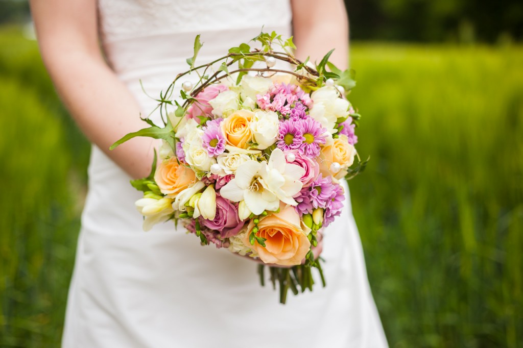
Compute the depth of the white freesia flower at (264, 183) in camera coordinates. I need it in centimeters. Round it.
71 centimetres
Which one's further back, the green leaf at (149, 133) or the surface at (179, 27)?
The surface at (179, 27)
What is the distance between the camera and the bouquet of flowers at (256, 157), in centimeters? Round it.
72 centimetres
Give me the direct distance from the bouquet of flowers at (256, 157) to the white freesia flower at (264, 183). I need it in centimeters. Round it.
3 centimetres
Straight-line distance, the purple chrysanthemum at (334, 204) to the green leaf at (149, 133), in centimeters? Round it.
21 centimetres
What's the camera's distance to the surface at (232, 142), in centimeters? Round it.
73 centimetres
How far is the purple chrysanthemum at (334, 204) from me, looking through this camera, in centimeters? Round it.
75 centimetres
